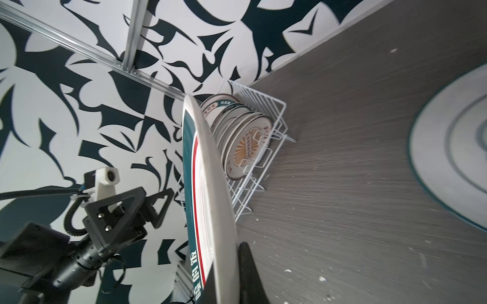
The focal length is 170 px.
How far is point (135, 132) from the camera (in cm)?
74.0
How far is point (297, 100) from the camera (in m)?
0.460
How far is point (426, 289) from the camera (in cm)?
22.5
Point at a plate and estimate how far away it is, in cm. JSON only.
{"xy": [244, 149], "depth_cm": 40.5}
